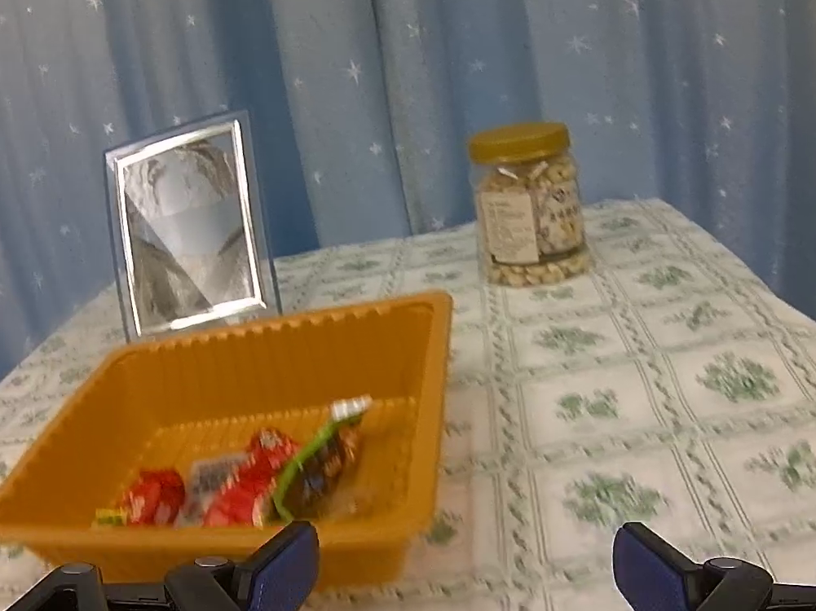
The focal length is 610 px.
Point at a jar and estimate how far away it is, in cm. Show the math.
Position in the image: (531, 206)
Opposite edges: (476, 211), (579, 197)
Size in pixels = √((579 - 476)² + (211 - 197)²) = 104 px
Physical size ≈ 9.5 cm
Distance from the camera = focal length × physical size / size in pixels = 610 × 9.5 / 104 = 55.7 cm
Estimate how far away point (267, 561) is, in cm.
10.0
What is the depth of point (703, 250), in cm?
57.2
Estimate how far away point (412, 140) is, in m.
0.74
